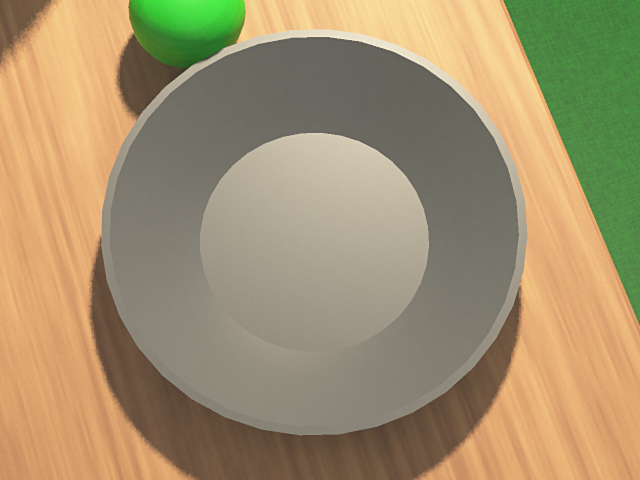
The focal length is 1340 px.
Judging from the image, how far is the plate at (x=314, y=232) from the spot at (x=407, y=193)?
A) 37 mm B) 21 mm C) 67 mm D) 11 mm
A

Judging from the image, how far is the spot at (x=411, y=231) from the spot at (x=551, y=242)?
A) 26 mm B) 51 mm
B

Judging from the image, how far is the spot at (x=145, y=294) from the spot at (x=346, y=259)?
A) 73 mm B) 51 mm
A

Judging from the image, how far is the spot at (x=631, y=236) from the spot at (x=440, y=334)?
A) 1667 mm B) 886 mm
B

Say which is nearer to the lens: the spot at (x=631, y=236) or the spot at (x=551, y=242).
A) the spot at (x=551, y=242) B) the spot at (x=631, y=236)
A

